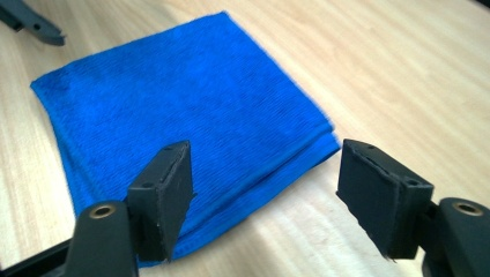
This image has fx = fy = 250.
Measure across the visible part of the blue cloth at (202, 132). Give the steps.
Actual size: about 15.7 cm
Edges: (67, 179), (305, 97)
Apparent size = sqrt((305 - 67)^2 + (179 - 97)^2) = 252 px
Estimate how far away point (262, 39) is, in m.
0.240
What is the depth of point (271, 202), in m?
0.157
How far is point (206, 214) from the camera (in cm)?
13.8
